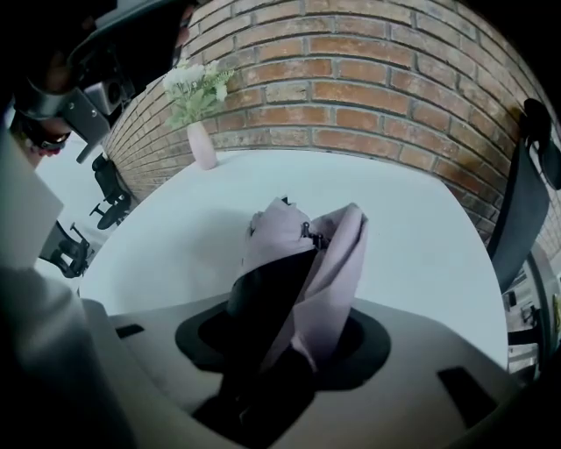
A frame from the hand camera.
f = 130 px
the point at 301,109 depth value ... 10.5 inches
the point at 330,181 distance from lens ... 9.2 inches
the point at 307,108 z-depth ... 10.3 inches
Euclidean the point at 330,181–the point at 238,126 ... 13.0 inches
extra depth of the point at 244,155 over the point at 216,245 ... 7.9 inches
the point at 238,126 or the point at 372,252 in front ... The point at 372,252
